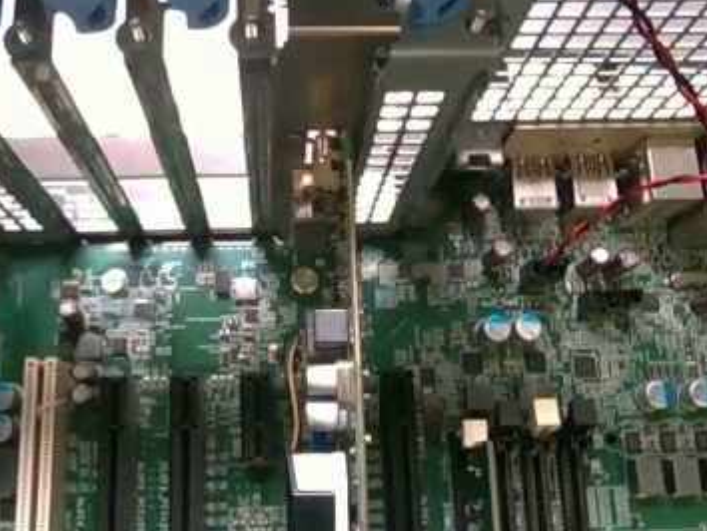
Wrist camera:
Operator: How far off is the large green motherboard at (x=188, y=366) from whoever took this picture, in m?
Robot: About 0.231 metres.
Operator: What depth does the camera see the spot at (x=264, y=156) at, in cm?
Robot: I'd say 18.3 centimetres.
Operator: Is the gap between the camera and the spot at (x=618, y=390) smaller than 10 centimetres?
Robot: No.
